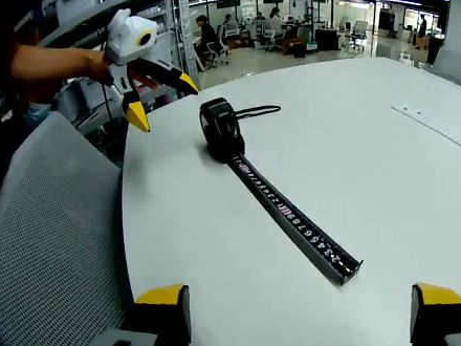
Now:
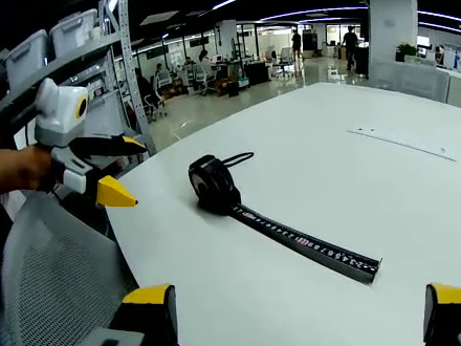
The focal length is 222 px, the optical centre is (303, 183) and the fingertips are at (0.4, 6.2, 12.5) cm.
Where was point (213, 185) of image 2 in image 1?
[215, 128]
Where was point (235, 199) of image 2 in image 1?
[238, 149]
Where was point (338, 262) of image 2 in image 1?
[312, 248]
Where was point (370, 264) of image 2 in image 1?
[347, 262]
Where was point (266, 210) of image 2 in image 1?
[266, 167]
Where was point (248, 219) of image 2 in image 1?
[242, 172]
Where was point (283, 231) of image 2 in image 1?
[270, 193]
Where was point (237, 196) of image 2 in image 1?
[241, 146]
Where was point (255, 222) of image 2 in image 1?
[246, 176]
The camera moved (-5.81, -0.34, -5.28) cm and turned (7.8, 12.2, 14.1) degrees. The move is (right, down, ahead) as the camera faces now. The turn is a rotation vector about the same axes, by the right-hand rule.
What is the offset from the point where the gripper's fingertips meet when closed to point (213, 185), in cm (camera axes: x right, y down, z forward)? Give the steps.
Same point in image 1: (215, 128)
Lens distortion: small
With the camera's turn undone = (215, 128) rotated by (-7.8, -12.2, -14.1) degrees = (148, 186)
Parallax in x = 148 - 213 = -65 px
Pixels from centre = 148 - 303 = -155 px
Depth = (focal length * move right - pixels from centre * move ahead) / parallax = (222 * (-5.81) - (-155) * (-5.28)) / (-65) = (-1289.82 - 818.4) / (-65) = -2108.22 / (-65) = 32.4 cm
Right of the camera ≈ -14.0 cm
Down from the camera ≈ 0.2 cm
Offset = (right, down, depth) - fingertips = (-14.0, 0.2, 32.4) - (0.4, 6.2, 12.5) = (-14.4, -6.0, 19.9) cm
If I closed now, would that point be between the fingertips? no
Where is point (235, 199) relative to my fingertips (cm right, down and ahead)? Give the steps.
Same point in image 1: (238, 149)
Lens distortion: small
With the camera's turn undone = (238, 149) rotated by (-7.8, -12.2, -14.1) degrees = (180, 202)
Parallax in x = 180 - 235 = -55 px
Pixels from centre = 180 - 303 = -123 px
Depth = (focal length * move right - pixels from centre * move ahead) / parallax = (222 * (-5.81) - (-123) * (-5.28)) / (-55) = (-1289.82 - 649.44) / (-55) = -1939.26 / (-55) = 35.3 cm
Right of the camera ≈ -11.2 cm
Down from the camera ≈ 2.6 cm
Offset = (right, down, depth) - fingertips = (-11.2, 2.6, 35.3) - (0.4, 6.2, 12.5) = (-11.6, -3.6, 22.8) cm
If I closed now, would that point be between the fingertips? no
